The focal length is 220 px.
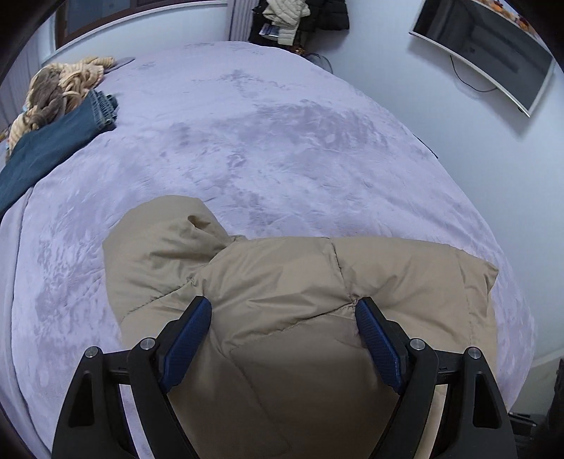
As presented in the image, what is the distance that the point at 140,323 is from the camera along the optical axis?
4.47 inches

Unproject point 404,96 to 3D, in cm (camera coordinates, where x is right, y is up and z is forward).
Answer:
(71.9, 84.9, 92.1)

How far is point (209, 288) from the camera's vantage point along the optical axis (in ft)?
0.436

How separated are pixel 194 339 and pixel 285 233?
0.528ft

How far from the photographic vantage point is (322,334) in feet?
0.386

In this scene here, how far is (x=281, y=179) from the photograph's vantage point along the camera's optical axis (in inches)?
10.96

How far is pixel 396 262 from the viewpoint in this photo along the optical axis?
6.15 inches

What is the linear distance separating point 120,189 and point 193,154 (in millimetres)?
119

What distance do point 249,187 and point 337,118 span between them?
0.269 meters

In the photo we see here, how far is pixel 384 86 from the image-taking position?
1005 mm

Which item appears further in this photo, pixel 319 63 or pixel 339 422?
pixel 319 63

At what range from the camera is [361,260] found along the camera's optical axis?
0.502 ft

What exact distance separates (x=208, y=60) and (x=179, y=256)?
0.852 metres

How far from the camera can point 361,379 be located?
0.100 m

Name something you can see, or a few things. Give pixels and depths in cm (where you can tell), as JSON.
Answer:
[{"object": "lilac bed cover", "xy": [246, 134], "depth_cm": 32.3}, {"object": "striped beige knit", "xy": [86, 75]}, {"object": "wall-mounted TV", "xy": [494, 53]}, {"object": "tan puffer jacket", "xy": [282, 282], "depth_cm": 13.5}]

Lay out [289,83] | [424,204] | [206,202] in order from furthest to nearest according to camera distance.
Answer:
[289,83] > [424,204] > [206,202]

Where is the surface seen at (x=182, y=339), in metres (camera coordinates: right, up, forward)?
(-0.043, -0.043, 0.079)

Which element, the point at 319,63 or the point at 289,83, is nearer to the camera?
the point at 289,83
